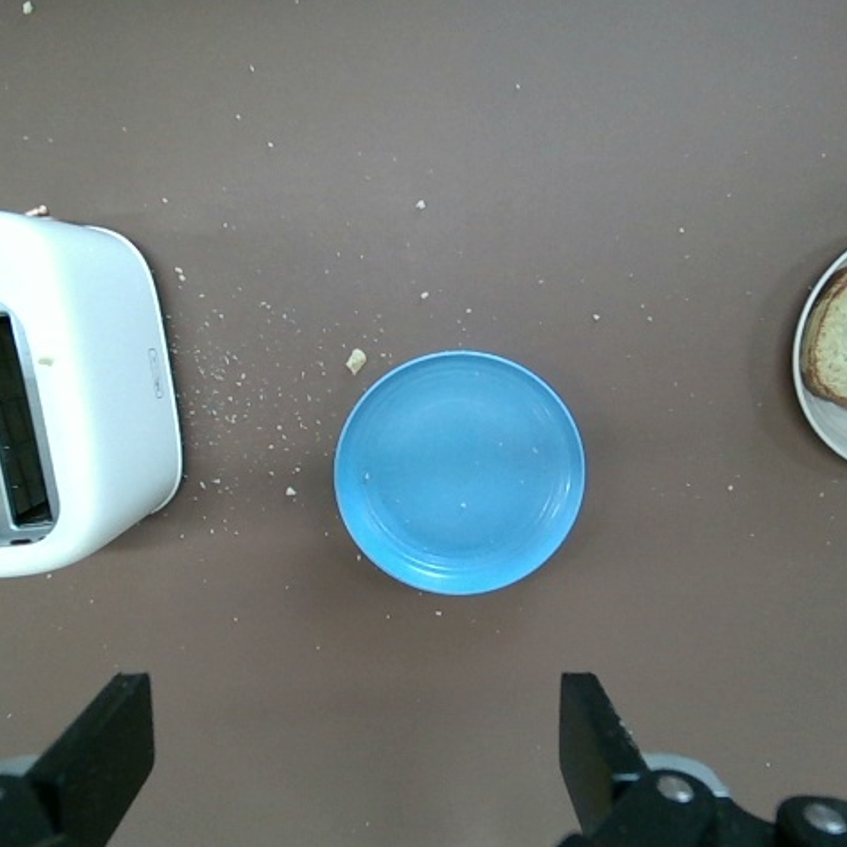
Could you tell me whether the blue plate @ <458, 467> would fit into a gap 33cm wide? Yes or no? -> yes
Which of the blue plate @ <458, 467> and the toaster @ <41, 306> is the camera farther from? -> The blue plate, by depth.
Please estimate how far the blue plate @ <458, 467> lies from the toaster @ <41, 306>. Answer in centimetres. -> I get 32.0cm.
